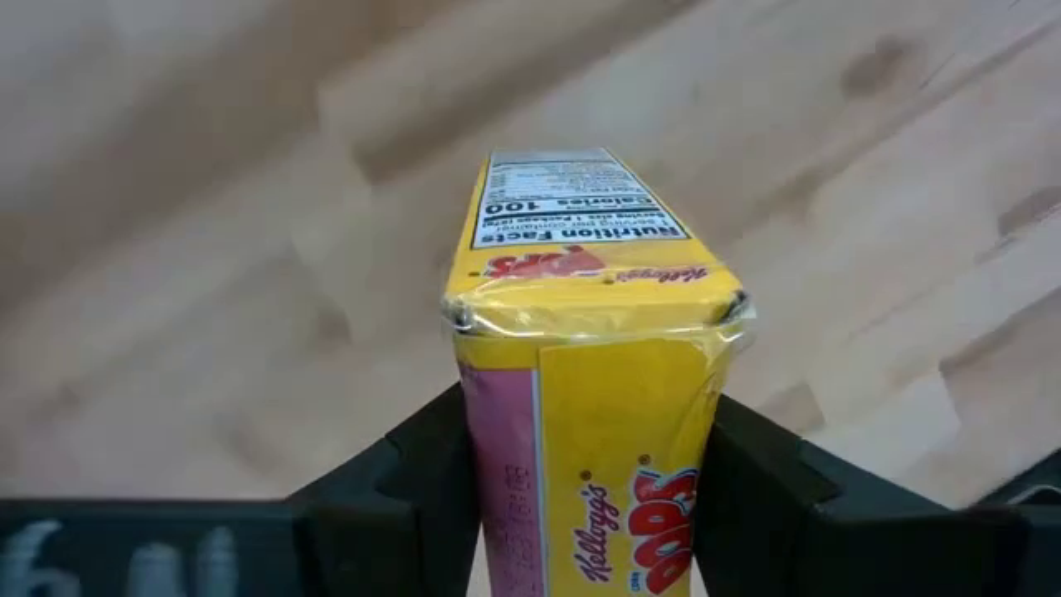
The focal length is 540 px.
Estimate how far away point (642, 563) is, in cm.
8.4
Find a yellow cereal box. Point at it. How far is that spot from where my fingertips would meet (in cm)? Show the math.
Where the fingertips would meet: pixel (583, 397), depth: about 11.0 cm
Yellow cereal box: pixel (594, 304), depth: about 7.2 cm
Forward = object depth - fingertip depth = 7.2 - 11.0 = -3.8 cm
Right of the fingertips: about -0.2 cm
Down from the fingertips: about -1.9 cm
Distance = sqrt(forward^2 + right^2 + down^2) = sqrt((-3.8)^2 + (-0.2)^2 + (-1.9)^2) = 4.3 cm
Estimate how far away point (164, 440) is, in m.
0.227
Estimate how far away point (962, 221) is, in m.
0.279
